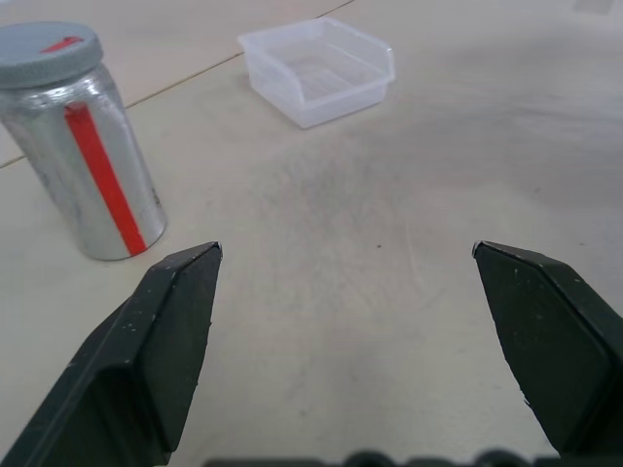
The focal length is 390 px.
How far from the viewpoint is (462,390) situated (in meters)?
0.158

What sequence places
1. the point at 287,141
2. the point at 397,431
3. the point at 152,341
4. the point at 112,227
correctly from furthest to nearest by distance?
1. the point at 287,141
2. the point at 112,227
3. the point at 397,431
4. the point at 152,341

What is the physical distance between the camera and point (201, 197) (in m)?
0.246

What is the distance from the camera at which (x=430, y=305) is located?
18.8 centimetres

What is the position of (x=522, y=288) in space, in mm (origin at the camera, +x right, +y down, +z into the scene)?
(45, 12, 82)

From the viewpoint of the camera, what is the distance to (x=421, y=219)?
232mm

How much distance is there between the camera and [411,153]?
11.00 inches

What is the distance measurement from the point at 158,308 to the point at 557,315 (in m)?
0.072

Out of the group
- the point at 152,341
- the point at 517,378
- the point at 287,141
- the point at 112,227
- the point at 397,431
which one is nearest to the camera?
the point at 152,341

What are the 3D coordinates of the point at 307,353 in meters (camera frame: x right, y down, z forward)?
(-0.002, 0.053, 0.171)

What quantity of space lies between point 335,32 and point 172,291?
0.346 metres

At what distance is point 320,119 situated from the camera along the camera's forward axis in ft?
0.998

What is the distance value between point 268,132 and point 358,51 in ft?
0.387

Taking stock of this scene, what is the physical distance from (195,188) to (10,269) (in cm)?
10.9

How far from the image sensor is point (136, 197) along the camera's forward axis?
200 millimetres

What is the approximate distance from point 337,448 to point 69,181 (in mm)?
165

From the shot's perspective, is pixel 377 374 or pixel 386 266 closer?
pixel 377 374

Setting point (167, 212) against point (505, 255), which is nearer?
point (505, 255)

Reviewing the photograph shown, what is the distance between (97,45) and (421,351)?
0.193 meters

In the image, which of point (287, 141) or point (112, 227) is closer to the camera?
point (112, 227)

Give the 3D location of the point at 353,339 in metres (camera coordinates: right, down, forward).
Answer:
(0.019, 0.048, 0.176)

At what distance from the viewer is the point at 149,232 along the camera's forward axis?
213 millimetres

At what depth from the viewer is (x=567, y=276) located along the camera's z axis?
0.074 m
